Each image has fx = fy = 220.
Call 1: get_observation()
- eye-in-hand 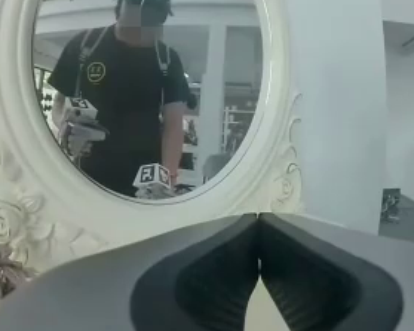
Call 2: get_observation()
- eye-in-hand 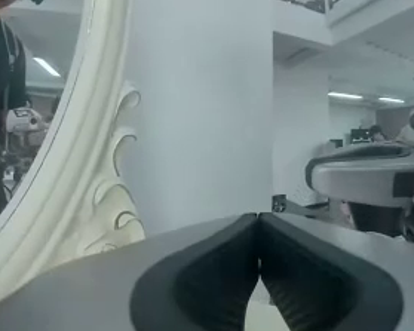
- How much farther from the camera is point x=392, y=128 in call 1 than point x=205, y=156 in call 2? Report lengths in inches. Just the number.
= 93.8
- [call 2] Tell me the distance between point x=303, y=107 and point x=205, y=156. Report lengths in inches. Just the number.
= 157.8
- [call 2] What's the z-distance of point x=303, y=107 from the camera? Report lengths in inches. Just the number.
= 157.8
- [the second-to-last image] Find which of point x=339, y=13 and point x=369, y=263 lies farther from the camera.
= point x=339, y=13
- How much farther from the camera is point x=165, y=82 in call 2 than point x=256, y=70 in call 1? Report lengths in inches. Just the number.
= 3.2
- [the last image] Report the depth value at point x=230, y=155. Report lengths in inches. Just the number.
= 26.3
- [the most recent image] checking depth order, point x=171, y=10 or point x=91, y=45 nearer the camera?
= point x=91, y=45
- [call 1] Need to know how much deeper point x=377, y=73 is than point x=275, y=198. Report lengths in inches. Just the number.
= 6.7
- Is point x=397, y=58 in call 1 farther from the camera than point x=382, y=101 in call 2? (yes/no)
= no
